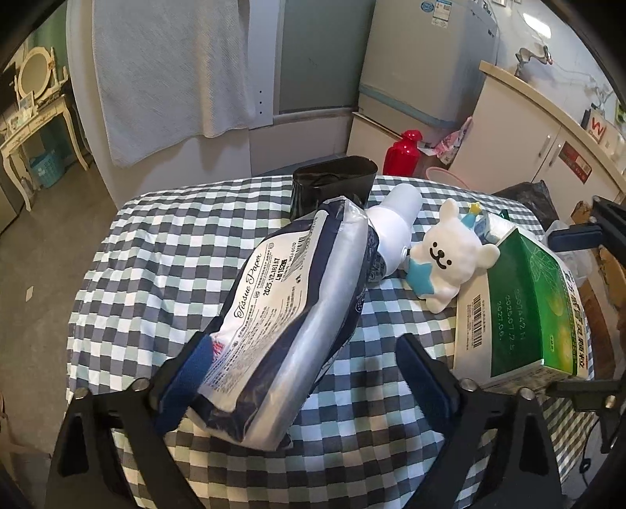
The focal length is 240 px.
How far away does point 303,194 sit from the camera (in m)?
0.164

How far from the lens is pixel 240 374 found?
0.079 meters

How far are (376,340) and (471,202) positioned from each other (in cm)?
22.2

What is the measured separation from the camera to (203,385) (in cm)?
8.5

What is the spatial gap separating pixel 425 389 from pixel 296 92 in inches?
45.14

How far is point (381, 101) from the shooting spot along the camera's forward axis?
2.896 ft

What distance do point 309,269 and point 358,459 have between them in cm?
10.6

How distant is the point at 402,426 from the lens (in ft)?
0.365

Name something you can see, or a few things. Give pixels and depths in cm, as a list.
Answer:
- tissue pack (290,325): 8.3 cm

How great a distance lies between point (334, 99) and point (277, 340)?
1.263 metres

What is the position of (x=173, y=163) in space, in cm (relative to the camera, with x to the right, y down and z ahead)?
(-49.5, -40.1, 75.7)

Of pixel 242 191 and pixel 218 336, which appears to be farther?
pixel 242 191

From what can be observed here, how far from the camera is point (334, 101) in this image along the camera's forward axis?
3.263 feet

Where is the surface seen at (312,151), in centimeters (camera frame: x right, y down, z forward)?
(4.7, -61.6, 116.7)

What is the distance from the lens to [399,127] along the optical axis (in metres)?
0.895

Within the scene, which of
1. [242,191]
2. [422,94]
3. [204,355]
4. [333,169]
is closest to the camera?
[204,355]

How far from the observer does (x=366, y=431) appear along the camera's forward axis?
0.360 feet

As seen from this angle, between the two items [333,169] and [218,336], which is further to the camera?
[333,169]
